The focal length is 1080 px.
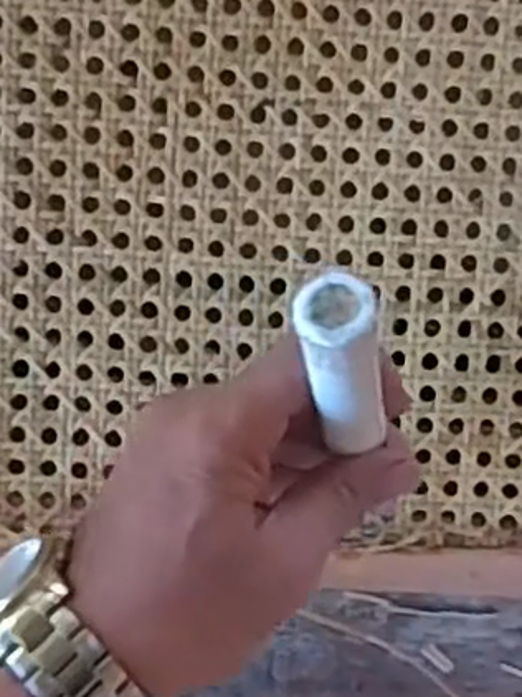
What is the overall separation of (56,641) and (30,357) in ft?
0.56

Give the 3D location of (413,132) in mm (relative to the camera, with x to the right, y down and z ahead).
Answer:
(63, -89, 443)

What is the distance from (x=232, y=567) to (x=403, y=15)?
23.9 cm

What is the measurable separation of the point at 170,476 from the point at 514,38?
23.9 centimetres

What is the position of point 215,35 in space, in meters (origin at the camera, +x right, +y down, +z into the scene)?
(-0.018, -0.126, 0.440)

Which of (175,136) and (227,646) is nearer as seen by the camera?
(227,646)

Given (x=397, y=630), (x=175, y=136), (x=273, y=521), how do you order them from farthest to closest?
1. (x=397, y=630)
2. (x=175, y=136)
3. (x=273, y=521)

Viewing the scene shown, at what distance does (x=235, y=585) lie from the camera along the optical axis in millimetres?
330

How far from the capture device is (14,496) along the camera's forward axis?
466 mm

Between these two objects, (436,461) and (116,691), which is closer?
(116,691)

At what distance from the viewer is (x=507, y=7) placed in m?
0.44

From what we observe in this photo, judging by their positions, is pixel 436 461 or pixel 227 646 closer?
pixel 227 646

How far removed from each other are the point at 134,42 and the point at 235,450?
195mm

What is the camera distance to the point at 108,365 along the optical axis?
0.46 m

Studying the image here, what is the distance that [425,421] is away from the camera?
46.2 centimetres

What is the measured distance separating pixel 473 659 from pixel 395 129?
25.2 centimetres

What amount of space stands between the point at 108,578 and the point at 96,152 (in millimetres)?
194

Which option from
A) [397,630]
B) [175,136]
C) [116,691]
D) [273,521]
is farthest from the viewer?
[397,630]

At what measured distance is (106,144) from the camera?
0.45 metres

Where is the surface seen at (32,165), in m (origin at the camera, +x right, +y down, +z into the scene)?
(-0.092, -0.074, 0.447)

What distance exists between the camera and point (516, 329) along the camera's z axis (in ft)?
1.49

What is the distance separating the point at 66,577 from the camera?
330 mm

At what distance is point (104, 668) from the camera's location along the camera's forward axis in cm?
31.3
